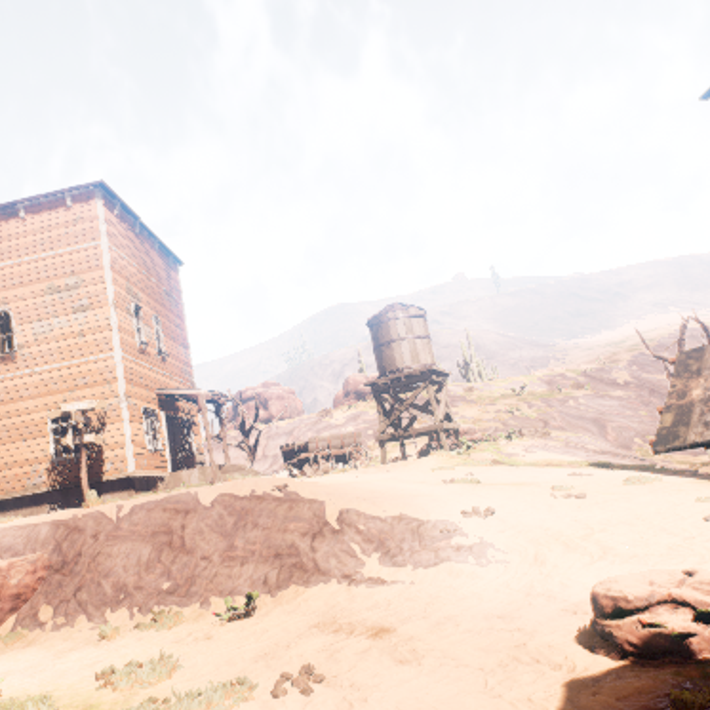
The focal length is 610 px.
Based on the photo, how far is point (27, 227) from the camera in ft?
68.6

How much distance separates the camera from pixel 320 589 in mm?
10411

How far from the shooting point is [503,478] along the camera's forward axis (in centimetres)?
1827

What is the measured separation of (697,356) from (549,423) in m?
32.9

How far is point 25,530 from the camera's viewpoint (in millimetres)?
13743

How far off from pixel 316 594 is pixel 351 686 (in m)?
4.69

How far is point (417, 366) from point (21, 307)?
1509 centimetres

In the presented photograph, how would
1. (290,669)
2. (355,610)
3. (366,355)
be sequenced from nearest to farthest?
(290,669) → (355,610) → (366,355)

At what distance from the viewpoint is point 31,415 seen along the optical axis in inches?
770

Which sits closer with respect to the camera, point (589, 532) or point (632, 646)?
point (632, 646)

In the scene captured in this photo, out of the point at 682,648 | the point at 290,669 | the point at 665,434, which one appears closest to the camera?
the point at 665,434

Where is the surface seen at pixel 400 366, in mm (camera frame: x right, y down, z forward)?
(1789, 530, 25396)

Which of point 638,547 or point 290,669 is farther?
point 638,547

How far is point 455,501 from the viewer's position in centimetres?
1349

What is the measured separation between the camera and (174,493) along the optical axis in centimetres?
1393

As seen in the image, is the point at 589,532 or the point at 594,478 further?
the point at 594,478

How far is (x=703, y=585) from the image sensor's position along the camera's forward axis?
566 centimetres

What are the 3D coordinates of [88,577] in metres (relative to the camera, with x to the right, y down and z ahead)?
(-5.55, 4.63, 12.02)

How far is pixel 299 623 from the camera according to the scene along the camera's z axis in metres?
8.71

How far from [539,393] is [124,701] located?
3823cm

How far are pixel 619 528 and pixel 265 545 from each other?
639cm

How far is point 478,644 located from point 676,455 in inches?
1180

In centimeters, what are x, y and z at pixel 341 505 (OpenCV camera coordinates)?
(-32, 314, 1251)
